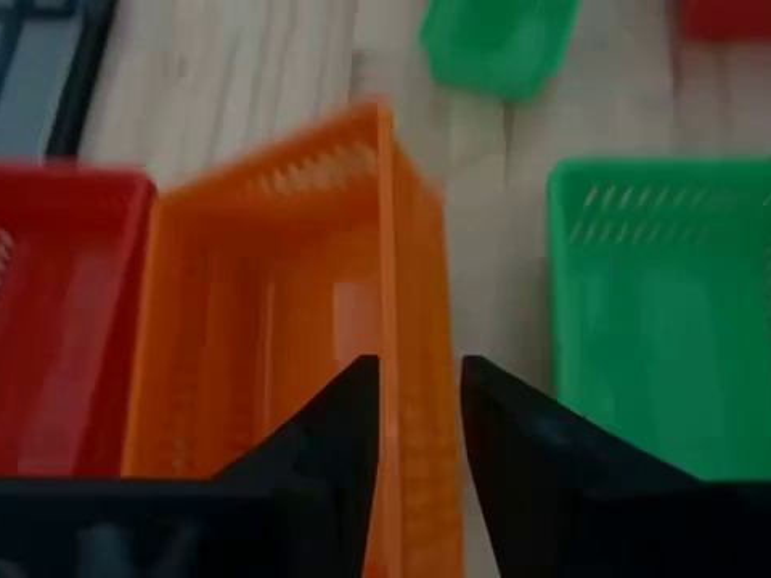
For the next grasp on the green basket at x=722, y=288, shift left or shift right? Right
left or right for the red basket at x=0, y=312 Left
how far forward must the claw go to be level with the red basket at x=0, y=312 14.4cm
Along the tool's pointing axis, how far past the tip is the green basket at x=722, y=288? 12.7cm
